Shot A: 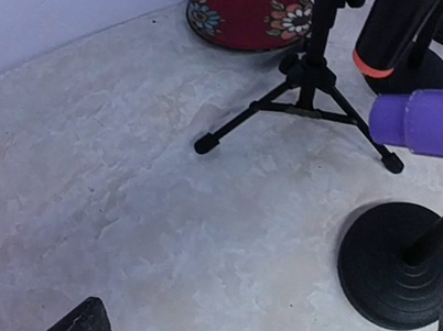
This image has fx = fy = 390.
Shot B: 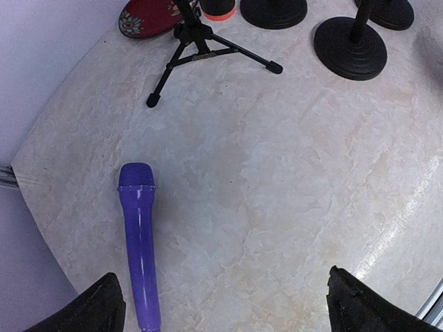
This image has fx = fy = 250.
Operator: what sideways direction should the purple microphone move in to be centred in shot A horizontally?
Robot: left
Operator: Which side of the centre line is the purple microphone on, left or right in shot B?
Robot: left
